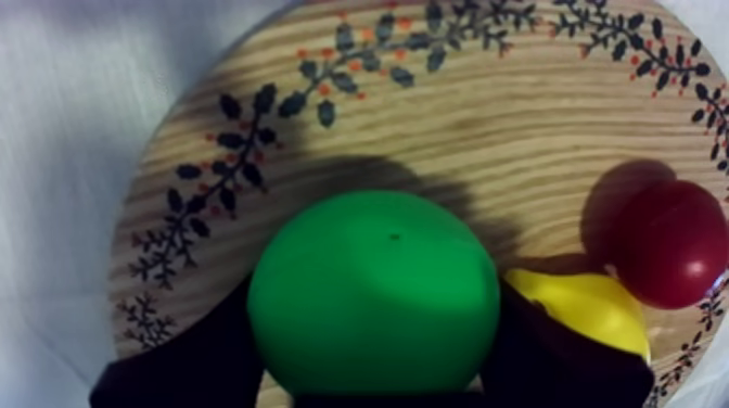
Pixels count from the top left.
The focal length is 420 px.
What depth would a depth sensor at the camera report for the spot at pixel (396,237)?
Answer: The spot at pixel (396,237) has a depth from the camera of 98 millimeters.
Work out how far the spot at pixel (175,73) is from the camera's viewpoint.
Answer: In camera coordinates, the spot at pixel (175,73) has a depth of 116 millimeters.
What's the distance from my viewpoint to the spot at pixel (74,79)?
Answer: The spot at pixel (74,79) sits 112 millimeters from the camera.
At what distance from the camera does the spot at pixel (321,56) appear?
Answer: The camera sees the spot at pixel (321,56) at a depth of 110 millimeters.
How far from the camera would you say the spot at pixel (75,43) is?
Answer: The depth at the spot at pixel (75,43) is 107 millimeters.
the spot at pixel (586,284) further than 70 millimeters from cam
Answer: yes
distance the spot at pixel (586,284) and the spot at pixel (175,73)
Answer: The spot at pixel (586,284) and the spot at pixel (175,73) sit about 164 millimeters from each other.
